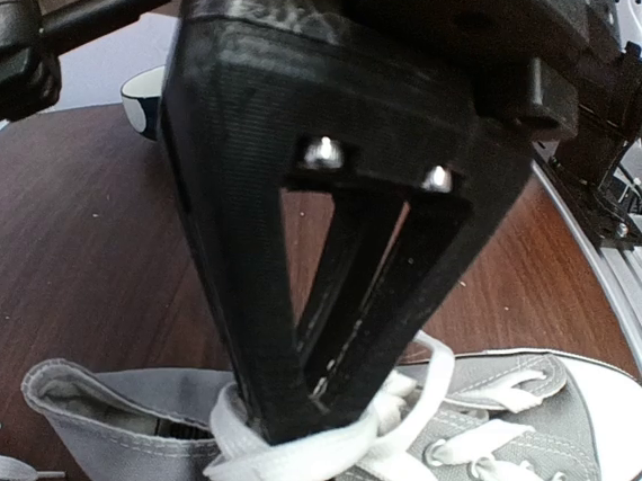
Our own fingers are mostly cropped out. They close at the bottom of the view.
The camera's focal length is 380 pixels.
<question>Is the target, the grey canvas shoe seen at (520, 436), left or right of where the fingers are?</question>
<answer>right</answer>
